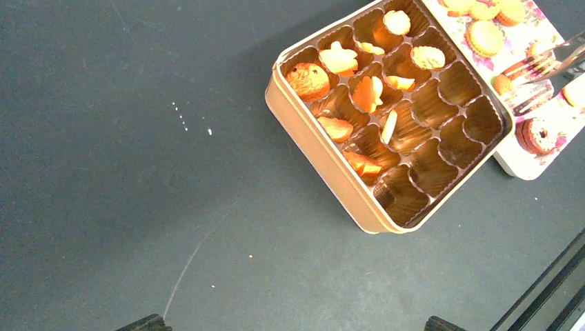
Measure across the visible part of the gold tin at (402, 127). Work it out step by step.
Real span ≈ 17.9 cm
Edge pixels: (326, 27), (452, 192)
Span in the image = √((452 − 326)² + (192 − 27)²) = 208 px
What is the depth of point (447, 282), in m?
0.297
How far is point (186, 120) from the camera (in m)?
0.269
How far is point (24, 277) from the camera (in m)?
0.216
